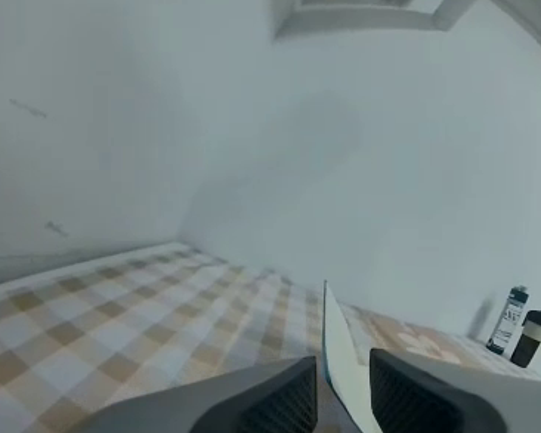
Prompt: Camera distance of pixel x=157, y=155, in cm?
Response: 47.0 centimeters.

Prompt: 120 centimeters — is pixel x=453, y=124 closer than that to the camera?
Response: Yes.

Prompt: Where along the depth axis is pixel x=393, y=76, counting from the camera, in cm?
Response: 59.7 centimeters.

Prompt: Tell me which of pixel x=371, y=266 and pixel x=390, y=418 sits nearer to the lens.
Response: Pixel x=390, y=418.

